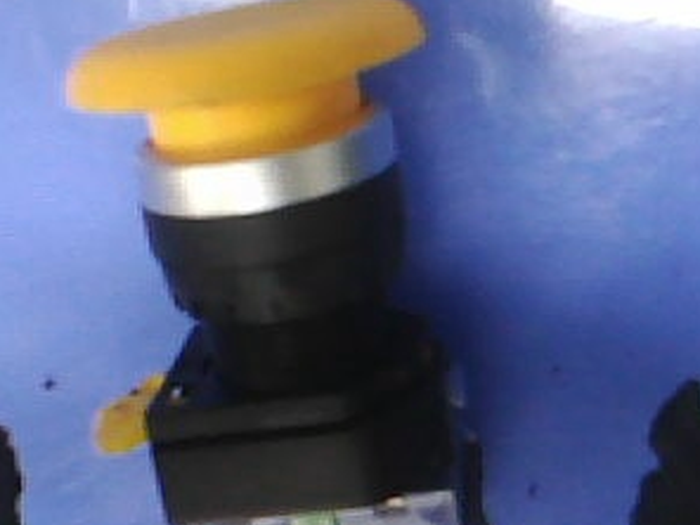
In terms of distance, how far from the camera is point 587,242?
0.148 m

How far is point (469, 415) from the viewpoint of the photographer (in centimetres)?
15.5

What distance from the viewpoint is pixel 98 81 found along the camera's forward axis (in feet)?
0.385

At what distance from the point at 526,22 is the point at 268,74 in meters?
0.043

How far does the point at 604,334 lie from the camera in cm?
15.0

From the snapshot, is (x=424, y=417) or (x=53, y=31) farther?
(x=53, y=31)

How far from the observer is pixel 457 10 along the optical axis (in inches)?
5.62

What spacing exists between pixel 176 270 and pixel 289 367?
16 mm

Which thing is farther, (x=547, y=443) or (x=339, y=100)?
(x=547, y=443)

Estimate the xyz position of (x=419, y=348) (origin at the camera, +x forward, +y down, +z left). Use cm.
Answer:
(13.0, 1.0, -0.8)

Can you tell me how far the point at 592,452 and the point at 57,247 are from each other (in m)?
0.076

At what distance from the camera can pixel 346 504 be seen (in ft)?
0.420

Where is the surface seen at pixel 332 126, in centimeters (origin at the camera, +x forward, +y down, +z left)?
(12.1, -1.4, 0.2)

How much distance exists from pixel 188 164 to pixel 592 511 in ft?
0.247

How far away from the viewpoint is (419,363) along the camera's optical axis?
129mm

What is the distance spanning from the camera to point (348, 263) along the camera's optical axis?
0.124m

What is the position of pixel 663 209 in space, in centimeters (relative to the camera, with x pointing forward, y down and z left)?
(14.5, -0.7, -3.9)

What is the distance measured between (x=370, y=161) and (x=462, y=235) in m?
0.030

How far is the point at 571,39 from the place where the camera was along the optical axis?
0.465 feet

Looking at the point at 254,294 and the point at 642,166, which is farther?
the point at 642,166

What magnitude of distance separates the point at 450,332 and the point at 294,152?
1.75 inches
